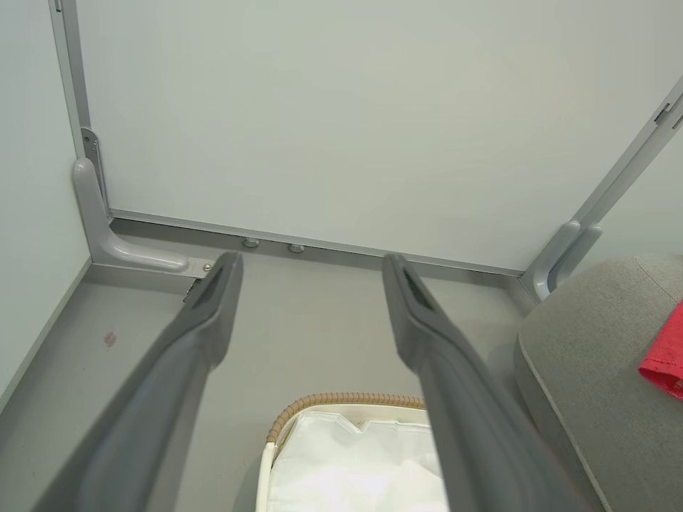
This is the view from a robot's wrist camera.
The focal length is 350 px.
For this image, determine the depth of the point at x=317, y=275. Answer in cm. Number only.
78.4
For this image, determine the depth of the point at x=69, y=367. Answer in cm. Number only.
47.9
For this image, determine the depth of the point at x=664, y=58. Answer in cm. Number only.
59.1
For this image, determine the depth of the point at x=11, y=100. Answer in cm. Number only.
29.4
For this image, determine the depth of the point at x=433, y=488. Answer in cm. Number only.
46.6
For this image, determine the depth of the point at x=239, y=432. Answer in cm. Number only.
49.5
